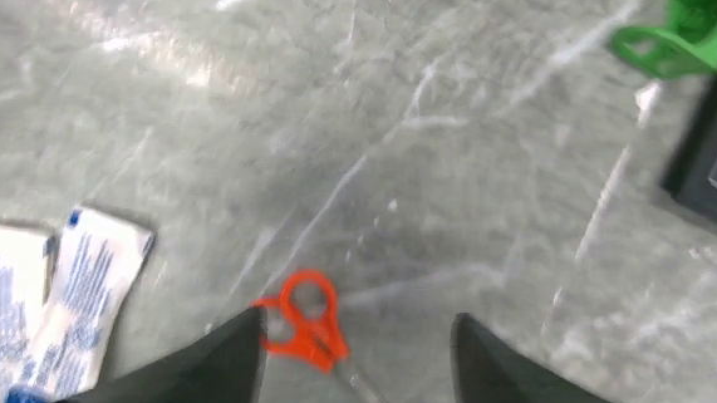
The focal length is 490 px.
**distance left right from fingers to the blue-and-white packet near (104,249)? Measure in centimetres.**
9.6 cm left

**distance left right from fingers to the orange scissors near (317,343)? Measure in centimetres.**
2.2 cm left

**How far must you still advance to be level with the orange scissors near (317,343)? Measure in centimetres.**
3.1 cm

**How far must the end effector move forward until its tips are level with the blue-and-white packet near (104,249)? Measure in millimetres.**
37 mm

